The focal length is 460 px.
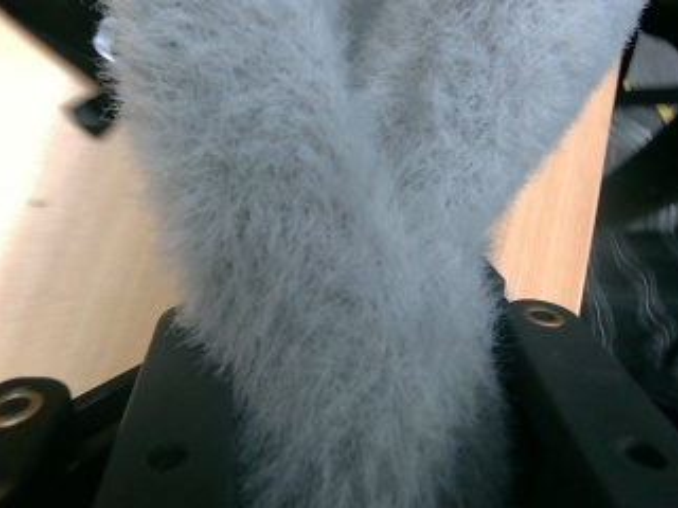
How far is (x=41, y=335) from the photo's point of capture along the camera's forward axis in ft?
0.483

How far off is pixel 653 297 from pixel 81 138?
1.284 feet

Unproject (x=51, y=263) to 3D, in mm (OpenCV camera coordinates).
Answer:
(-100, 3, 153)

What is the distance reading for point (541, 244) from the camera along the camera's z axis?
23.4cm

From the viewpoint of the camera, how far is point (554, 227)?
0.785ft

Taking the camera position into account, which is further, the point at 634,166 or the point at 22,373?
the point at 634,166

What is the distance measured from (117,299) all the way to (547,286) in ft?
0.632

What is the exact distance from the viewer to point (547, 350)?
0.071 metres

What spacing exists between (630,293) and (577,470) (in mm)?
359

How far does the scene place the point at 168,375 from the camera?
64mm

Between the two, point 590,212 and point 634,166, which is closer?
point 590,212

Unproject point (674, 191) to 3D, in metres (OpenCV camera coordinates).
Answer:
(0.281, -0.052, 0.401)

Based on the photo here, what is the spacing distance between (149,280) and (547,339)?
136 mm

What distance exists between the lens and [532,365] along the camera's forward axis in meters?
0.068

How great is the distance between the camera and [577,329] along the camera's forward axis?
0.077 meters

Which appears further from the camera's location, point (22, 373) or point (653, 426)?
point (22, 373)

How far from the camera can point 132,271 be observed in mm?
162
